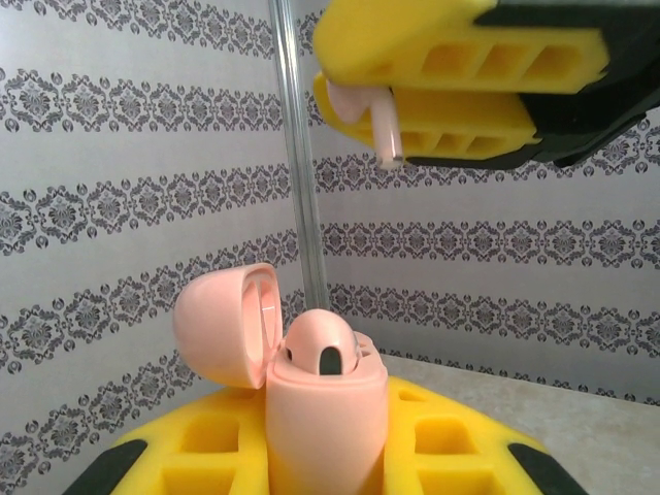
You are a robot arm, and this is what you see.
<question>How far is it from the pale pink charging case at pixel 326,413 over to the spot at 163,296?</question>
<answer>About 60.4 centimetres.</answer>
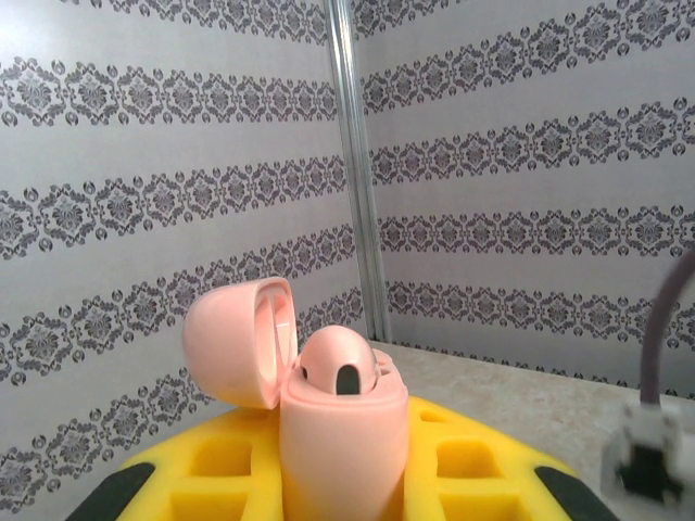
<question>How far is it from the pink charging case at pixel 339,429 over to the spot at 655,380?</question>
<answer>About 17.7 centimetres.</answer>
